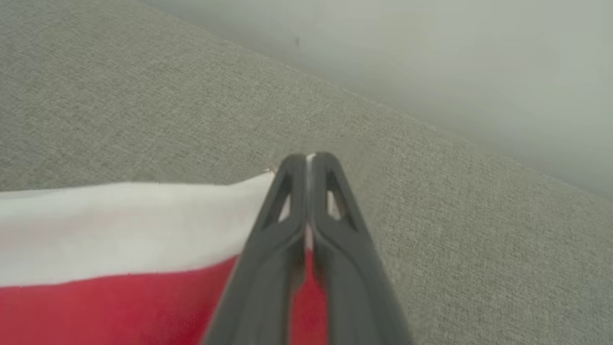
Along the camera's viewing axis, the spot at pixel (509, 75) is 14.0 in out.
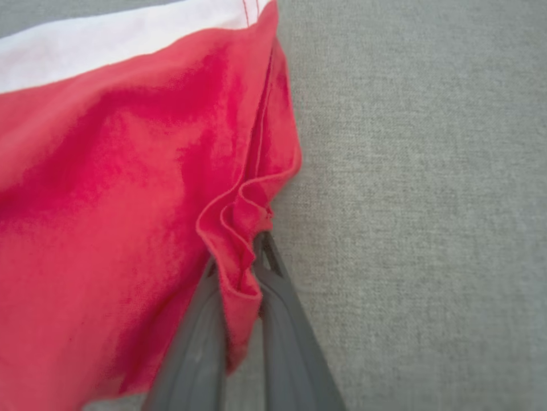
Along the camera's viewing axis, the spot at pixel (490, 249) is 4.4 in out.
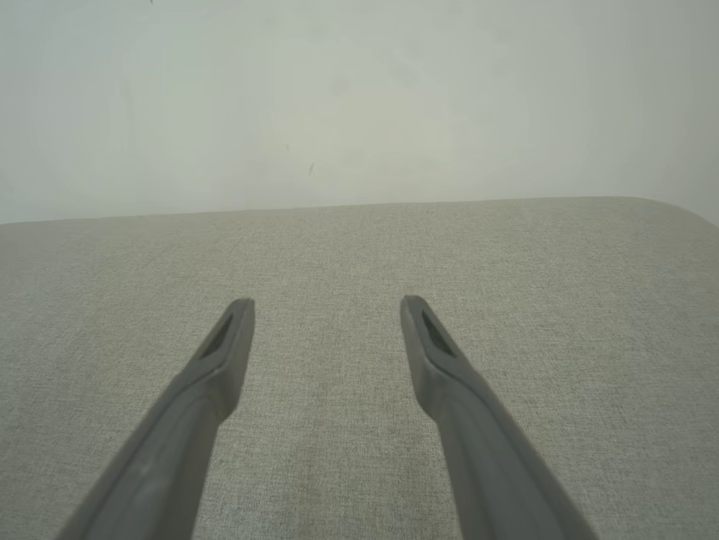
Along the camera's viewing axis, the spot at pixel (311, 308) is 11.3 in out.
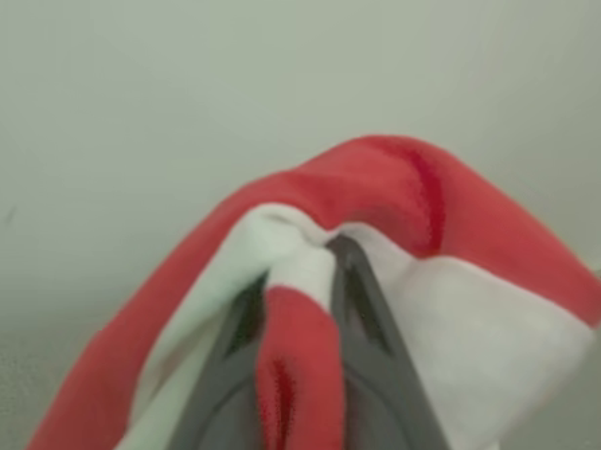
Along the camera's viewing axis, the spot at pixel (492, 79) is 29.5 in out.
